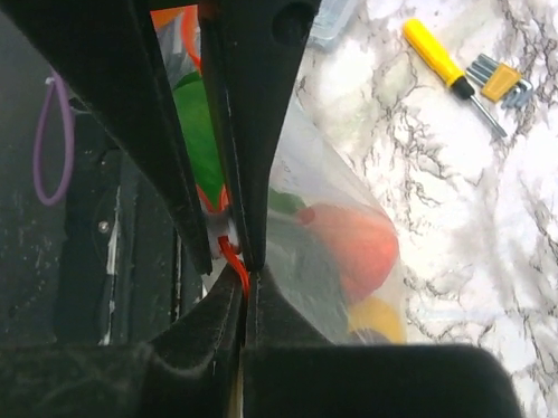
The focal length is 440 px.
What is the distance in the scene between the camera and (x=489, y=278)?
0.363 meters

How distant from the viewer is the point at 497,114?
39.9cm

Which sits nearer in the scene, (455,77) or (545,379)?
(545,379)

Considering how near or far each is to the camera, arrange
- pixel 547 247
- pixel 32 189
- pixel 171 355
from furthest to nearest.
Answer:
pixel 32 189
pixel 547 247
pixel 171 355

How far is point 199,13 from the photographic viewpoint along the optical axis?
0.080 metres

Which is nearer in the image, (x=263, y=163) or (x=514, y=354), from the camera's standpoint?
(x=263, y=163)

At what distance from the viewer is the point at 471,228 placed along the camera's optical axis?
377 millimetres

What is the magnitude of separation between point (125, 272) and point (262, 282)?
13.57 inches

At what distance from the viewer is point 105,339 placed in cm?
41.1

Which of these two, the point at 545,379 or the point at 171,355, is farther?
the point at 545,379

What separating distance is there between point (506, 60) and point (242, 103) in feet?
1.344

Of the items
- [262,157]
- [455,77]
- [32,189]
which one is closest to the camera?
[262,157]

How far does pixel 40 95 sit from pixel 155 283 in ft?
0.904

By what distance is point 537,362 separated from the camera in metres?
0.340

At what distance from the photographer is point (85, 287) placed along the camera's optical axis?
1.412 feet

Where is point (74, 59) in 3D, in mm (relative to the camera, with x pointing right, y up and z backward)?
(-32, 24, -69)

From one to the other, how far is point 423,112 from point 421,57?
59 millimetres

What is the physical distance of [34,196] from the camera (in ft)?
1.548

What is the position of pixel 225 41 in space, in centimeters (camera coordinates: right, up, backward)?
(-0.9, 2.9, -7.5)

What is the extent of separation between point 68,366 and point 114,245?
0.432 m

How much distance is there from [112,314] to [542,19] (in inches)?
19.56

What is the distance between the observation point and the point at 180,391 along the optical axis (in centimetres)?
4.4

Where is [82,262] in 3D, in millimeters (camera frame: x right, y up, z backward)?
(-200, -54, -438)
